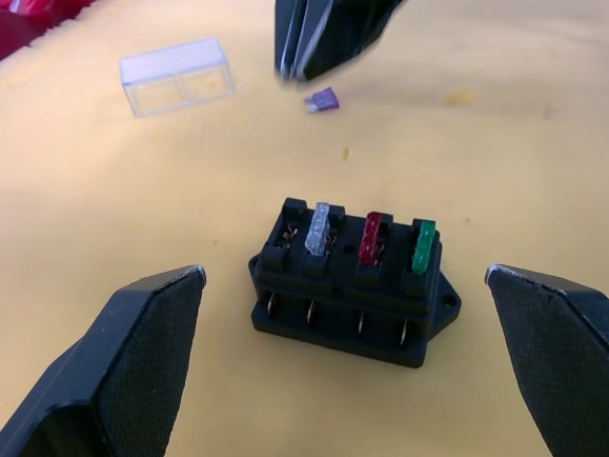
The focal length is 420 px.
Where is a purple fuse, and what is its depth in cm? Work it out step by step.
Location: (324, 99)
Edge pixels: (308, 107), (336, 96)
Apparent span = √((336 - 308)² + (107 - 96)²) = 30 px
Physical span ≈ 1.8 cm
Distance = focal length · physical span / apparent span = 420 · 1.8 / 30 = 25.2 cm
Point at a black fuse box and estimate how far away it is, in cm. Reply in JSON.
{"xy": [349, 285], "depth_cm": 13.4}
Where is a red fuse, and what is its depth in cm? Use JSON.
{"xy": [372, 236], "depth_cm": 13.2}
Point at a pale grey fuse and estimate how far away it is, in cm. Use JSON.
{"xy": [318, 227], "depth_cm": 13.6}
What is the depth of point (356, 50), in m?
0.110
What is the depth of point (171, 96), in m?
0.270
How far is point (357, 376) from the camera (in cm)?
14.4
